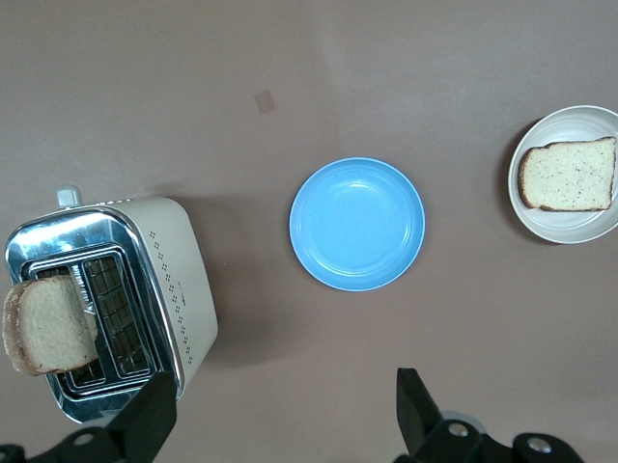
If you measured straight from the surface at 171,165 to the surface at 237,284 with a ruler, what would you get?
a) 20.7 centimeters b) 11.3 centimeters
a
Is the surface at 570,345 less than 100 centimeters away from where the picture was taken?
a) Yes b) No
a
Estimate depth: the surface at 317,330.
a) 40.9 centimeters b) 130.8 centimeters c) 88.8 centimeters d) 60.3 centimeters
d
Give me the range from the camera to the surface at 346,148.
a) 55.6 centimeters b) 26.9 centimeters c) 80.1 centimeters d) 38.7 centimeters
a
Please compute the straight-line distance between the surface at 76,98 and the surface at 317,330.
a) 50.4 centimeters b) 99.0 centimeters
a
